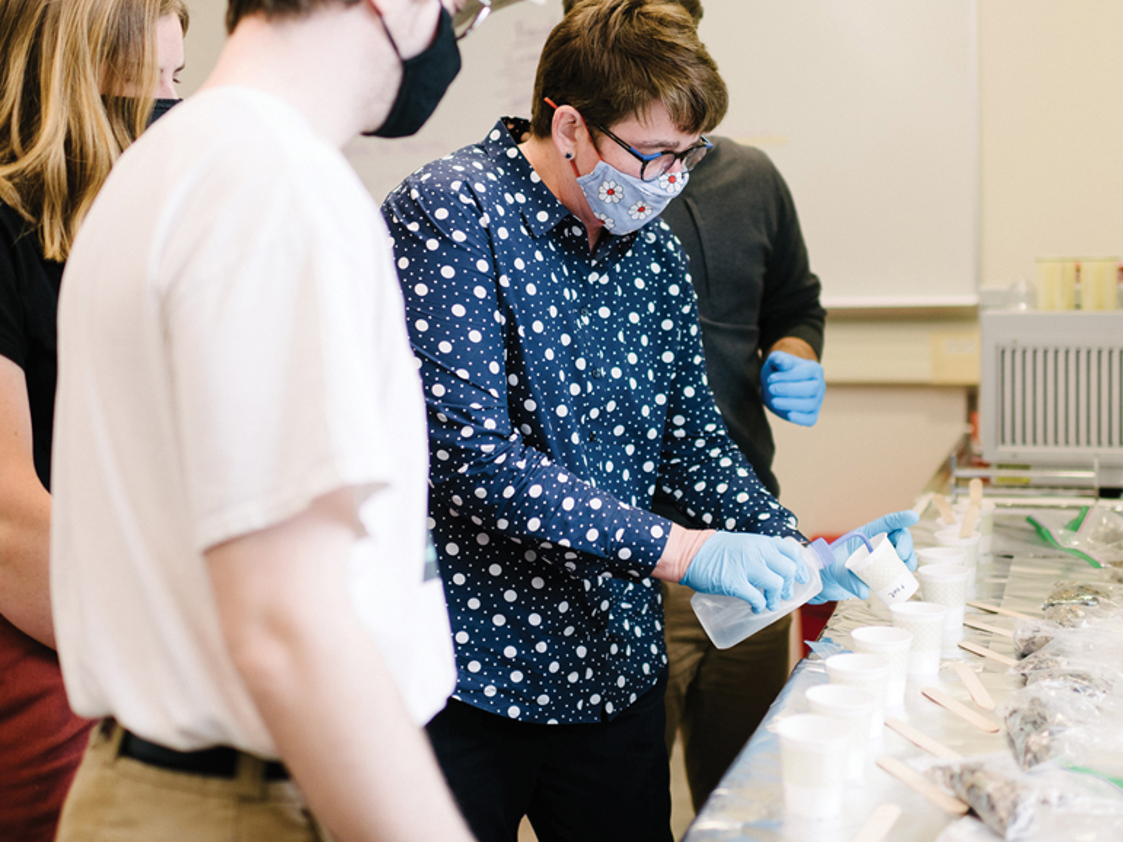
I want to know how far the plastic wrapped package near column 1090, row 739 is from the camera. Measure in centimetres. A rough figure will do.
About 147 centimetres.

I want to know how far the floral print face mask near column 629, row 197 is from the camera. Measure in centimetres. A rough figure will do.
About 177 centimetres.

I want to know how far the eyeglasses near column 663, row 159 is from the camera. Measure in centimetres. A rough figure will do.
About 178 centimetres.

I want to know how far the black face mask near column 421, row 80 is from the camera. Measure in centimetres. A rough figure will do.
About 124 centimetres.

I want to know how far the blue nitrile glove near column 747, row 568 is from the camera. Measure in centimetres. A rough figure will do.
About 169 centimetres.

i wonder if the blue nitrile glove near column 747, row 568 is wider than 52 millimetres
Yes.

